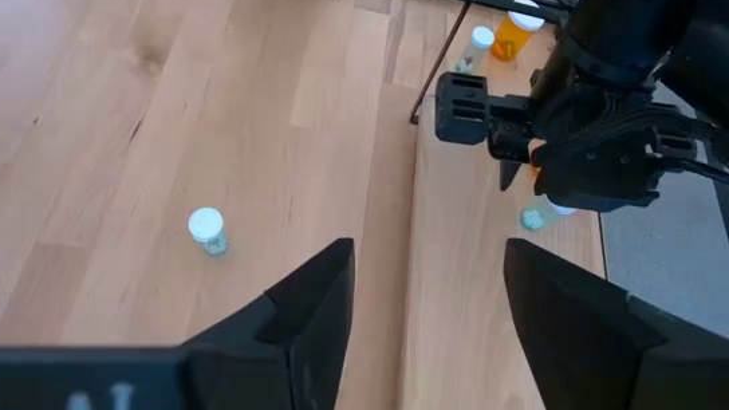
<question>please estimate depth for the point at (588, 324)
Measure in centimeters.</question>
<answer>6.9 cm</answer>
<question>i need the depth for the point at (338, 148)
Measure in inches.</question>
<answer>18.5 in</answer>
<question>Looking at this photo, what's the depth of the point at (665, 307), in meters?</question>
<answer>1.412 m</answer>
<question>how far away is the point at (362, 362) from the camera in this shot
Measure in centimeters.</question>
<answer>39.6 cm</answer>
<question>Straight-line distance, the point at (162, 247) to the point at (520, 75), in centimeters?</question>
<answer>46.9 cm</answer>
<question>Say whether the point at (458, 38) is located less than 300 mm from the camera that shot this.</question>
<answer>no</answer>
